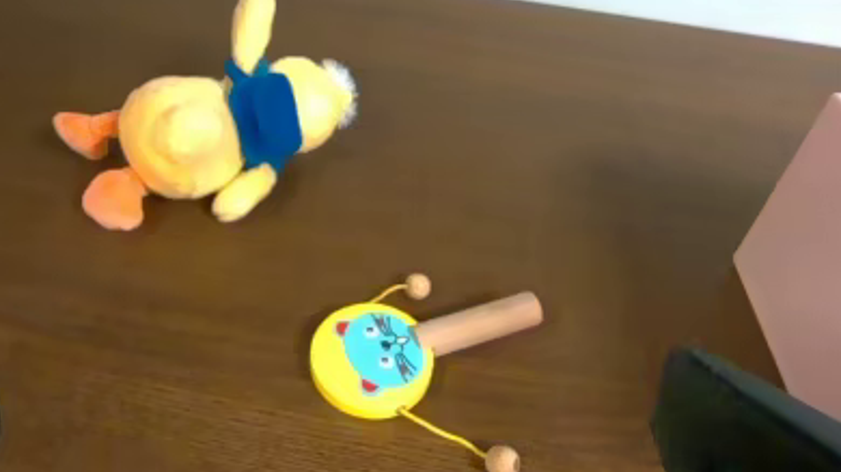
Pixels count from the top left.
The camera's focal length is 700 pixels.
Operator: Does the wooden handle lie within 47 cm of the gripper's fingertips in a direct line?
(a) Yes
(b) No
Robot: a
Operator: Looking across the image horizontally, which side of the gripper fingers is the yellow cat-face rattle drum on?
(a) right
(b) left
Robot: a
